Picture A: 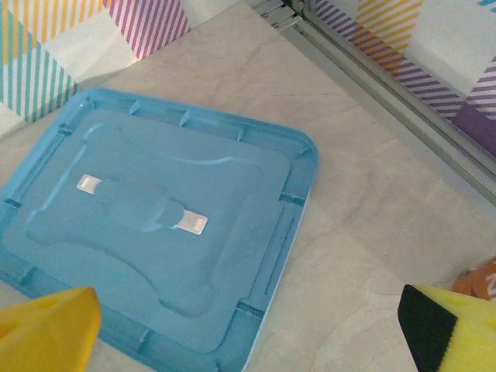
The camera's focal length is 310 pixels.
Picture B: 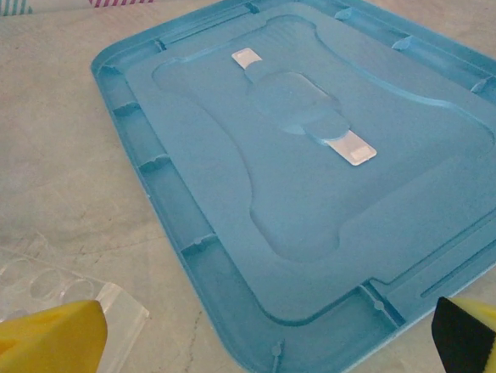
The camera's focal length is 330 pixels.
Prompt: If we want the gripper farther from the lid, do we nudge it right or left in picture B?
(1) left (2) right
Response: (1)

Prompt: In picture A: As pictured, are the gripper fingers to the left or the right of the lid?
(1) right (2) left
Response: (1)

